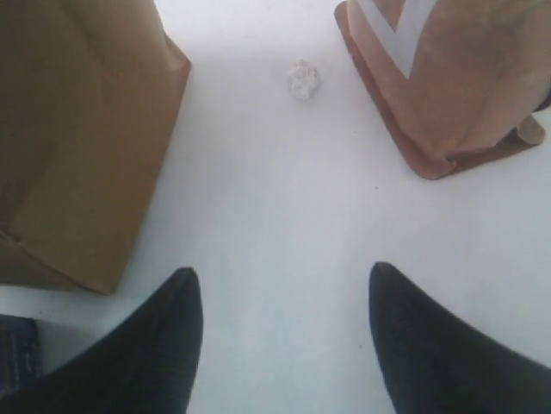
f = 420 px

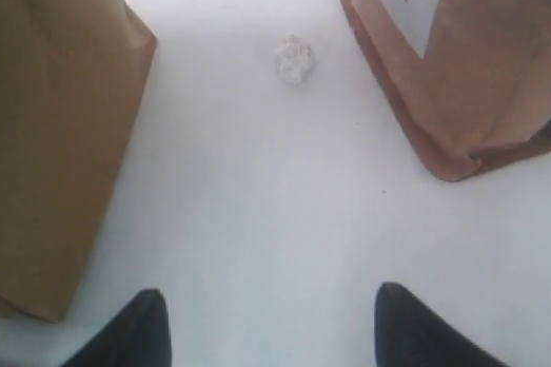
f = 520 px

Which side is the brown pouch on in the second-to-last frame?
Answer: left
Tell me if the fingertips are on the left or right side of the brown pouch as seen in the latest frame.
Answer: right
